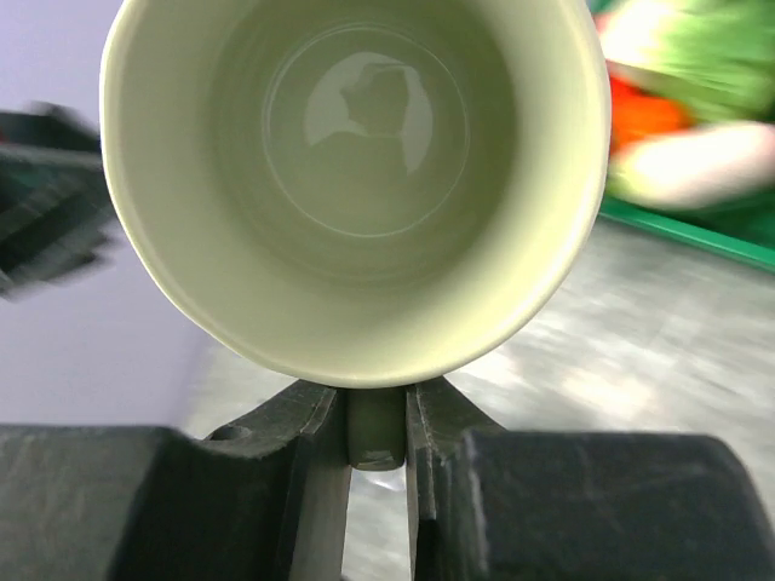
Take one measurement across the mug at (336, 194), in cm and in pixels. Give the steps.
Actual size ≈ 8.8 cm
Endpoints: (112, 194), (601, 194)
Size in pixels = 601 − 112 = 489 px
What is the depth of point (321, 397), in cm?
9.5
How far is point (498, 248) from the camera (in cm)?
11.1
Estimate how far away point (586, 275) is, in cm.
47.0
